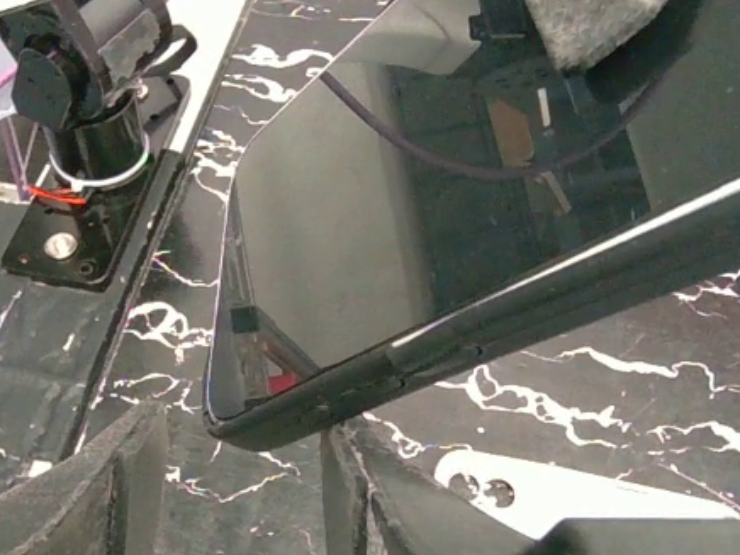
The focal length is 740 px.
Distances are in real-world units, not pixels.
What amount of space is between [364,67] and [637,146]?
67mm

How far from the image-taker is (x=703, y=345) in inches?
17.61

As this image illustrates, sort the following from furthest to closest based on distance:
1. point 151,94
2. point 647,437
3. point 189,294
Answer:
point 151,94 > point 189,294 > point 647,437

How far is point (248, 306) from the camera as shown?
142 mm

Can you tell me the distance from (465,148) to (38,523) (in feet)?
0.24

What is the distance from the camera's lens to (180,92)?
1.758 feet

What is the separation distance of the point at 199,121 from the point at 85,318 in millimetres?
182

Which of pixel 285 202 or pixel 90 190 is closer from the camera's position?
pixel 285 202

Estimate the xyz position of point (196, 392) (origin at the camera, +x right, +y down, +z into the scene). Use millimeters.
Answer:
(-96, 63, 394)

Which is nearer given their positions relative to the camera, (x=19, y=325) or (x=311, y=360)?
(x=311, y=360)

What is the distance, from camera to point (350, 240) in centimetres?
12.1

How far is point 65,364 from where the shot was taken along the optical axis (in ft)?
1.30

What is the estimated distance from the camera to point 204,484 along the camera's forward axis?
0.36 meters

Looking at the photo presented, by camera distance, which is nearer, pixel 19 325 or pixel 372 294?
pixel 372 294

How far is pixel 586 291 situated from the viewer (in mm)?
86

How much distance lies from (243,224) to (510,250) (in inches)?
3.05

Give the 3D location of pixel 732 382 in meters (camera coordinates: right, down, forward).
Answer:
(0.200, 0.060, 0.433)

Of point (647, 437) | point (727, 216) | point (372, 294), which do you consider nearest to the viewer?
point (727, 216)

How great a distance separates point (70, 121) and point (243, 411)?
33.3 cm

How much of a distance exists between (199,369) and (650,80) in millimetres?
349

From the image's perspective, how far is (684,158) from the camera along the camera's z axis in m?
0.08

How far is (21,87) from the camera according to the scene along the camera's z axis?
0.39 m

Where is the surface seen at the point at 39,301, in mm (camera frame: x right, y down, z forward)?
(-198, 14, 420)
